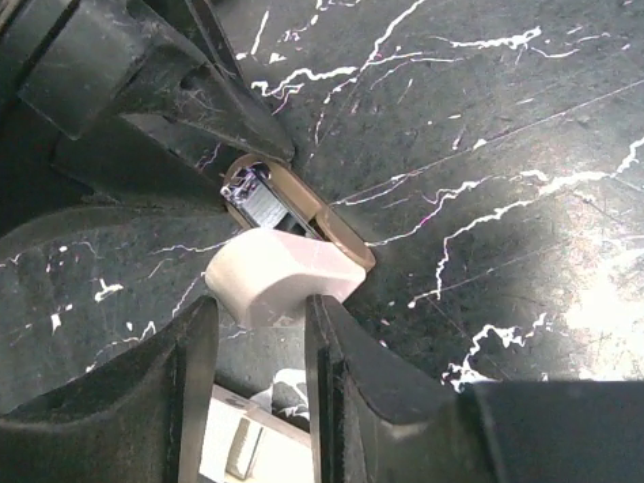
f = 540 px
The depth offset of point [175, 255] relative to point [502, 180] is 4.1cm.
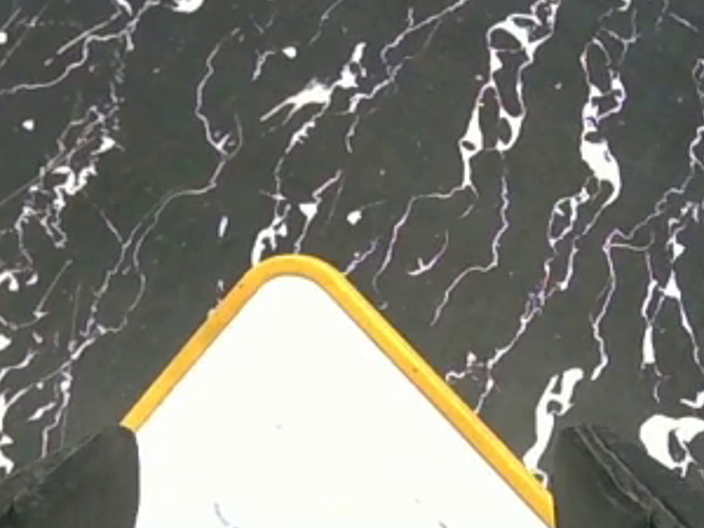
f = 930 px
The depth offset of point [1, 125] relative to point [350, 402] is 17.0cm.
